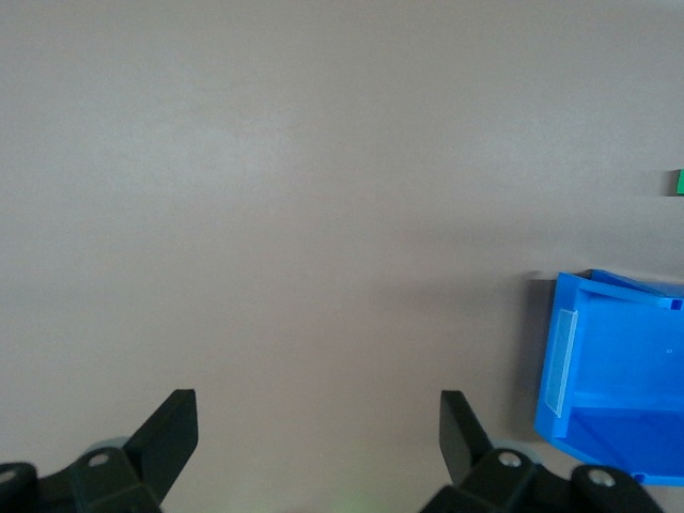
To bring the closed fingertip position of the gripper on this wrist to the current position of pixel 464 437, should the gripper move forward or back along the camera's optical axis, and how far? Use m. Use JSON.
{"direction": "back", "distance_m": 0.046}

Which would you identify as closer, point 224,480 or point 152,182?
point 152,182

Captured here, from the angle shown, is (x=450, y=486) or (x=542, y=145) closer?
(x=450, y=486)

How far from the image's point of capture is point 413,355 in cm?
63.3

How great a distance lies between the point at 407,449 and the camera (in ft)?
2.173

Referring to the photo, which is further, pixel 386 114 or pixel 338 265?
pixel 338 265

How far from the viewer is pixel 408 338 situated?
2.060ft

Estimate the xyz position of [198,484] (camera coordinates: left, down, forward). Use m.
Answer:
(0.242, 0.369, 0.677)

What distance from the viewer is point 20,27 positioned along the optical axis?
55.3 centimetres

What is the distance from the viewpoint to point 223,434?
2.165 feet

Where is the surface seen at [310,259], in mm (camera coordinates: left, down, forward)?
(51, -3, 607)

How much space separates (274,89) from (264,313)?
32.0cm

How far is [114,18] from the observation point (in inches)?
21.64

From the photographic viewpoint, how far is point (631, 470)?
20.49 inches

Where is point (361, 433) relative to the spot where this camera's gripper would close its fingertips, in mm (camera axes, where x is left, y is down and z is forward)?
(-37, 212, 493)

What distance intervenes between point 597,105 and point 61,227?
782 mm

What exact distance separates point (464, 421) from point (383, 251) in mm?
483

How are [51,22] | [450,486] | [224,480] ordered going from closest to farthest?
1. [450,486]
2. [51,22]
3. [224,480]

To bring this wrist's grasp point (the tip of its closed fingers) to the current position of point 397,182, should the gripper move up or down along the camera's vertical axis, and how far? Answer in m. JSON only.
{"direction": "up", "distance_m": 0.174}

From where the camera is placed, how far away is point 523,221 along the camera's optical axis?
23.41 inches

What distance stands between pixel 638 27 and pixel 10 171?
88.8 centimetres

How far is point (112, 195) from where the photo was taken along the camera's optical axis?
1.943 ft

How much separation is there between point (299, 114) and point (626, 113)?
0.451 m

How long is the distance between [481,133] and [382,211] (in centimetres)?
17.4

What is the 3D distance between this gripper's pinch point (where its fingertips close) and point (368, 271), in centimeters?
45.0

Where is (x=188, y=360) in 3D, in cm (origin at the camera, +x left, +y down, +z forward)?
(24.2, 15.4, 63.7)

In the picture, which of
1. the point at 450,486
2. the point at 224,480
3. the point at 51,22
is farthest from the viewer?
the point at 224,480
